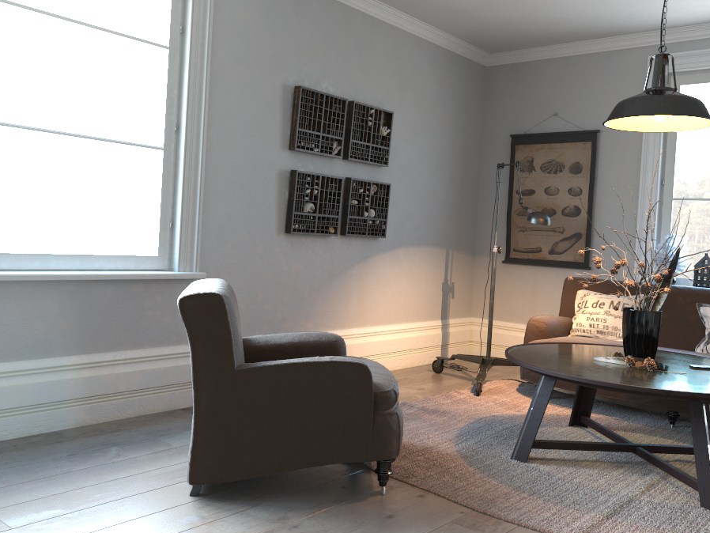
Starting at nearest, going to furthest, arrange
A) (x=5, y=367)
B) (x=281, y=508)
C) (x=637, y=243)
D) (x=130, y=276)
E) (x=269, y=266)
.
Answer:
(x=281, y=508) < (x=5, y=367) < (x=130, y=276) < (x=269, y=266) < (x=637, y=243)

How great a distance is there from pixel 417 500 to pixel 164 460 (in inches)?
44.3

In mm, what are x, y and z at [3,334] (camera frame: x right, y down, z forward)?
(-1631, 314, 3224)

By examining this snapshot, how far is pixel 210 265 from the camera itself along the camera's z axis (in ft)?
13.5

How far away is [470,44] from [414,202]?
151 centimetres

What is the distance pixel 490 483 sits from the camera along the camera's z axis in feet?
9.98

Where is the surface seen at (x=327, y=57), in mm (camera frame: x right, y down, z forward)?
(-187, -1432, 4763)

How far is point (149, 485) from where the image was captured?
9.12 feet

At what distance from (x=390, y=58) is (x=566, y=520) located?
12.1 feet

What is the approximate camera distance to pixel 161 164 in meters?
3.86

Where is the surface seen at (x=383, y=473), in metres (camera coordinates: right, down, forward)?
(0.11, 0.83, 2.85)

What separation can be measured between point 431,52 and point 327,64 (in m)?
1.29

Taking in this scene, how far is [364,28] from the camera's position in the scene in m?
5.04

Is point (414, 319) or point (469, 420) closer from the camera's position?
point (469, 420)

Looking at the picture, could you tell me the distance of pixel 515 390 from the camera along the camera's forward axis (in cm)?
487

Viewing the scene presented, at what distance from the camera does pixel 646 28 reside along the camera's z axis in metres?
5.34

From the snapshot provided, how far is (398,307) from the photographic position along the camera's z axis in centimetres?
560

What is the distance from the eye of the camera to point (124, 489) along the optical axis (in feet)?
8.93

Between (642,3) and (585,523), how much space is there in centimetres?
367

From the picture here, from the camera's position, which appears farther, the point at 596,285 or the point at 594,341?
the point at 596,285

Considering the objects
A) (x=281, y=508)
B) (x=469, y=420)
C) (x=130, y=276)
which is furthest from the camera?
(x=469, y=420)

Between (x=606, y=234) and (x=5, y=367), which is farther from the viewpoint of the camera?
(x=606, y=234)

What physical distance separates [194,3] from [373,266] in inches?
90.8
